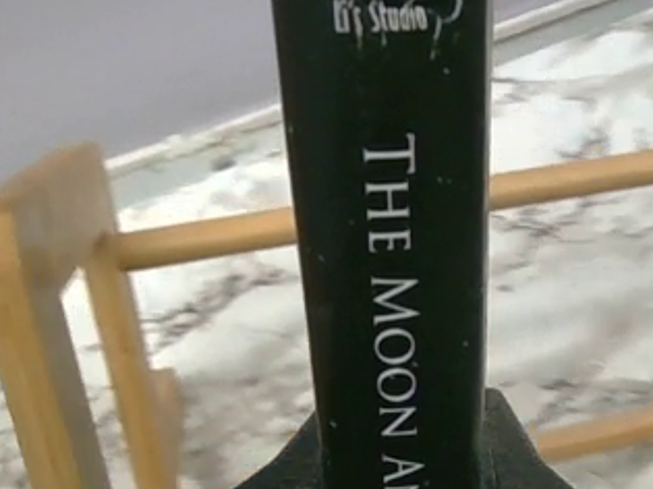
Between the black book at (405, 202) and the surface at (593, 121), which is at greater depth?
surface at (593, 121)
The surface at (274, 483) is how far from the camera in meters? Leave out the unit.
0.099
ok so the surface at (569, 438) and the surface at (243, 208), which one is further away from the camera in this shot
surface at (243, 208)
What's the spatial distance between the black book at (405, 202) and the surface at (359, 228) in meters? Leave out the unit.
0.004
Please determine whether the surface at (17, 61) is closer to the camera than the surface at (307, 479). (yes/no)
no
Tell me how far into the scene the surface at (359, 228) sits, measured from the camera. I need it in meters. Leave out the unit.
0.075
